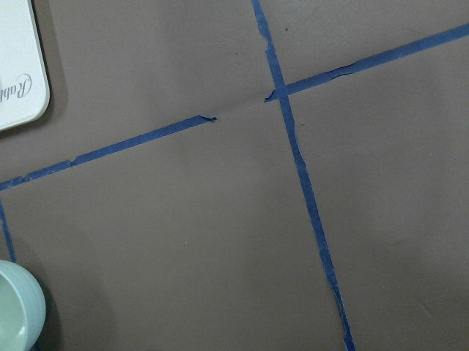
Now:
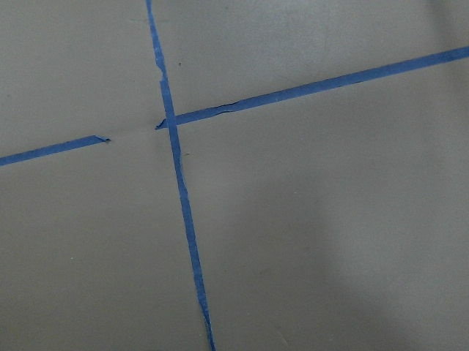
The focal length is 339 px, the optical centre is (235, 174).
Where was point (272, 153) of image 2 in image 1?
[400, 113]
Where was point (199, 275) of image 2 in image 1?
[325, 250]
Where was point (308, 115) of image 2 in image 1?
[441, 67]
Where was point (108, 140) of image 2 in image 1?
[214, 119]
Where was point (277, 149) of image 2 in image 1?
[406, 109]
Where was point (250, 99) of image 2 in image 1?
[371, 57]
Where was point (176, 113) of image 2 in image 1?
[286, 83]
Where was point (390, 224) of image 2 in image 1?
out of view
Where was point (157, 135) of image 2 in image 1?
[267, 108]
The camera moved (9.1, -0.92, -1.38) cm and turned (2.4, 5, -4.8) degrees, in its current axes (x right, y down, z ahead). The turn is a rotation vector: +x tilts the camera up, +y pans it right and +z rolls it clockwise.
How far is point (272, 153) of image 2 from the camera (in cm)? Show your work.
In image 1: (400, 113)
Lens distortion: small
With the camera's turn undone = (400, 113) rotated by (-2.4, -5, 4.8) degrees = (368, 142)
Shift in x = 368 - 272 = 96 px
Pixels from centre = 368 - 235 = 133 px
Depth = (focal length × move right - pixels from centre × move ahead) / shift = (339 × 9.1 - 133 × (-1.38)) / 96 = (3084.9 - (-183.54)) / 96 = 3268.44 / 96 = 34.0 cm
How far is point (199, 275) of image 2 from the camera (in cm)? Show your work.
In image 1: (325, 250)
Lens distortion: small
With the camera's turn undone = (325, 250) rotated by (-2.4, -5, 4.8) degrees = (288, 270)
Shift in x = 288 - 199 = 89 px
Pixels from centre = 288 - 235 = 53 px
Depth = (focal length × move right - pixels from centre × move ahead) / shift = (339 × 9.1 - 53 × (-1.38)) / 89 = (3084.9 - (-73.14)) / 89 = 3158.04 / 89 = 35.5 cm
